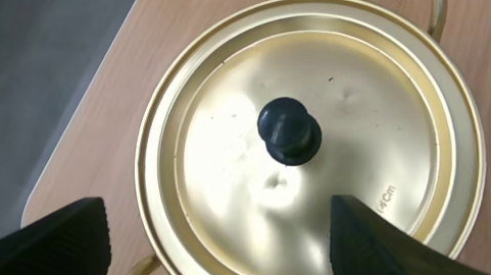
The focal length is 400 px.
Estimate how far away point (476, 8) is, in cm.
27.2
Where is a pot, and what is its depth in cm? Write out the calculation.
Pixel: (153, 174)
Endpoints: (144, 228), (475, 105)
Apparent span = √((475 − 144)² + (228 − 105)²) = 353 px
Real span ≈ 16.9 cm
Depth = focal length × real span ÷ apparent span = 400 × 16.9 ÷ 353 = 19.2 cm
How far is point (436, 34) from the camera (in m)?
0.197
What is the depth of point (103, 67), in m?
0.343
